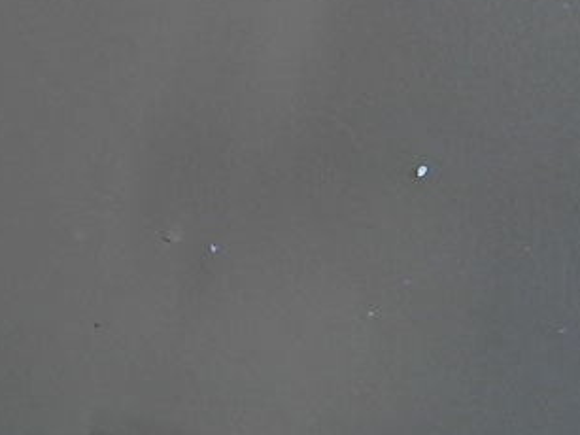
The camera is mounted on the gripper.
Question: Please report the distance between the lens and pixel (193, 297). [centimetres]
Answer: 29.6

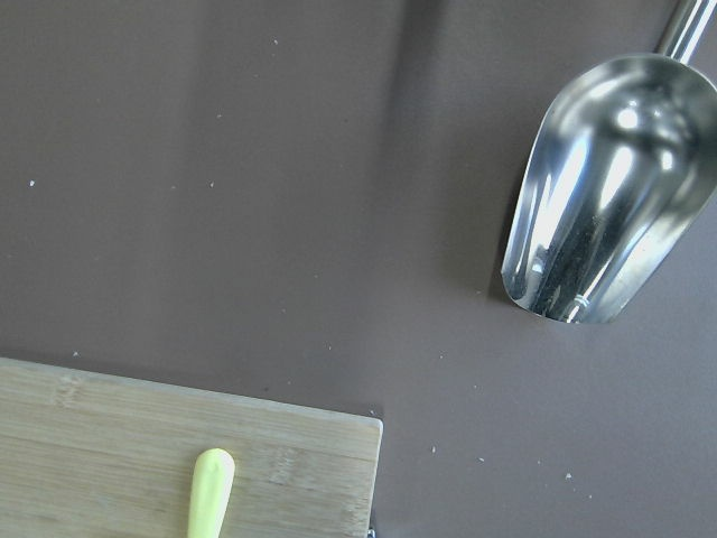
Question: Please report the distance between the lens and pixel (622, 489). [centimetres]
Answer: 30.6

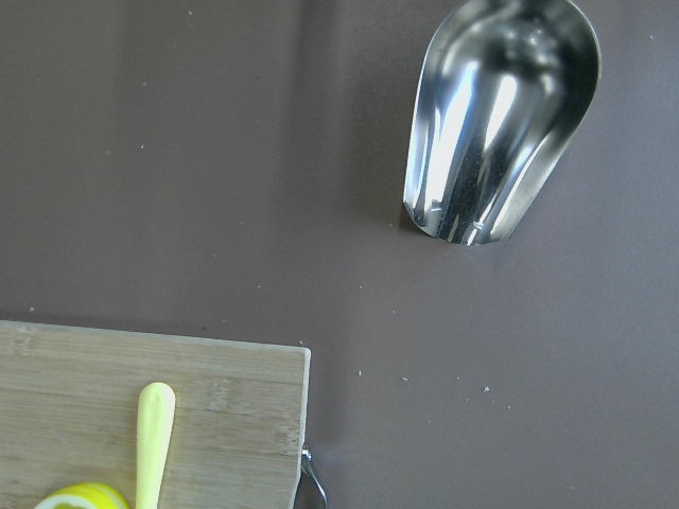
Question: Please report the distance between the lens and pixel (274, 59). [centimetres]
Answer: 32.7

